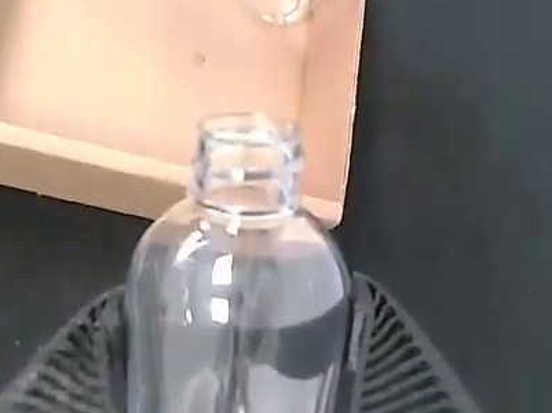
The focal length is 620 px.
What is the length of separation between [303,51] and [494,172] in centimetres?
11.0

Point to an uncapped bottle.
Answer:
[238,342]

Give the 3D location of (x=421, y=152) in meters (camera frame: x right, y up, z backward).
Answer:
(0.067, 0.025, -0.290)

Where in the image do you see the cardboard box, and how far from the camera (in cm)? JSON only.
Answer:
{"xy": [46, 149], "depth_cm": 18.7}

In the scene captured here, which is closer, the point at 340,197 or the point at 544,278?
the point at 340,197

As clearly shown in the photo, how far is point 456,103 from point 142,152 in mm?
153

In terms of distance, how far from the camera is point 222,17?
0.881ft

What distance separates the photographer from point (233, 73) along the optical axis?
0.868ft

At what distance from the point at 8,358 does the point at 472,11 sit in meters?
0.263

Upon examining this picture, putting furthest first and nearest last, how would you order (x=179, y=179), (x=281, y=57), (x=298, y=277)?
(x=281, y=57) > (x=179, y=179) > (x=298, y=277)

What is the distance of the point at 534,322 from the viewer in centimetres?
29.5

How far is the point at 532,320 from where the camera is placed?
0.968 ft

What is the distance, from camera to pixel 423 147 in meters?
0.291

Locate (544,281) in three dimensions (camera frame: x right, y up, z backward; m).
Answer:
(0.129, -0.036, -0.302)

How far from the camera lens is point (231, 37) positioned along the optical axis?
0.268 meters

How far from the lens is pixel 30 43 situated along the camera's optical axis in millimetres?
240

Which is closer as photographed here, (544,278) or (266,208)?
(266,208)

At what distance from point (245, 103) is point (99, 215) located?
0.076 metres

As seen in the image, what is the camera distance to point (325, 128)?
243mm
